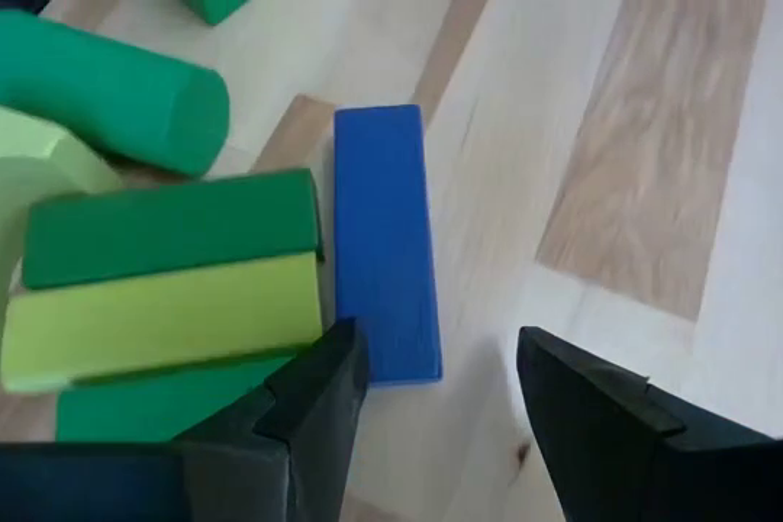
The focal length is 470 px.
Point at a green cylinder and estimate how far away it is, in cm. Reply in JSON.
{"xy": [87, 94], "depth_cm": 11.0}
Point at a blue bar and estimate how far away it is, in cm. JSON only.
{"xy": [384, 238], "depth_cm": 11.5}
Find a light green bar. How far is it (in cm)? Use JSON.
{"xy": [160, 319], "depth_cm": 10.4}
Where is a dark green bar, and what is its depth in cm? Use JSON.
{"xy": [166, 225], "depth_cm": 11.1}
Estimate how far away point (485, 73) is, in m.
0.142
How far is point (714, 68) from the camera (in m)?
0.145
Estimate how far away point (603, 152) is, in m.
0.135
